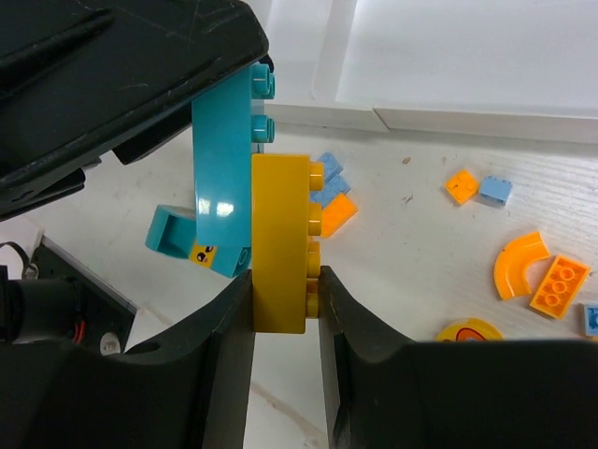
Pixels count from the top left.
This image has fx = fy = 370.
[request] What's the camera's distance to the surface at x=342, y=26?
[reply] Roughly 26.5 cm.
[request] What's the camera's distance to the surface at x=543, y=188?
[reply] Roughly 21.3 cm.
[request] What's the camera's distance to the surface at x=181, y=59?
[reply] Roughly 8.9 cm.
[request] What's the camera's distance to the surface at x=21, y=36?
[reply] Roughly 8.2 cm.
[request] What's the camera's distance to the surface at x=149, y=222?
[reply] Roughly 36.6 cm.
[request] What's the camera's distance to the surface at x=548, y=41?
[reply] Roughly 21.7 cm.
